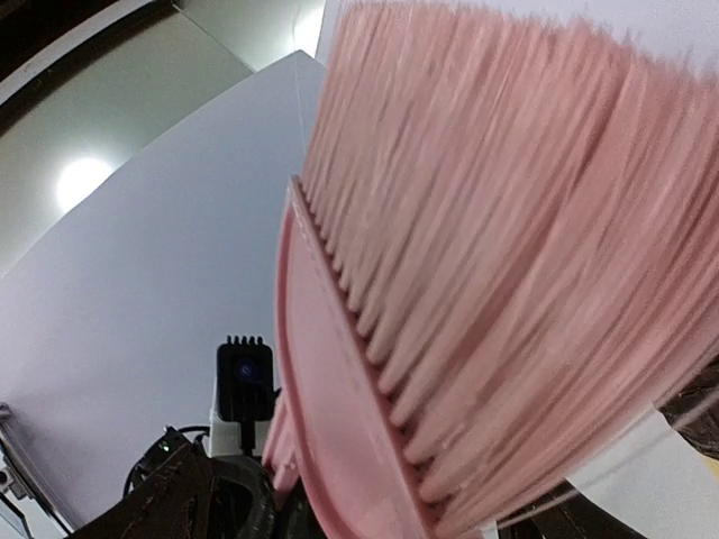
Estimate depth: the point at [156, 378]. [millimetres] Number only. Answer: 603
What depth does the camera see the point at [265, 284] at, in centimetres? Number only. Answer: 68.5
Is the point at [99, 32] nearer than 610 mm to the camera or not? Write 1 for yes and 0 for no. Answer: 0
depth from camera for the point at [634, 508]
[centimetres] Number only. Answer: 32.1
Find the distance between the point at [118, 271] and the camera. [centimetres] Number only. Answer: 63.8
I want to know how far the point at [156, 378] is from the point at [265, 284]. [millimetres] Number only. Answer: 263
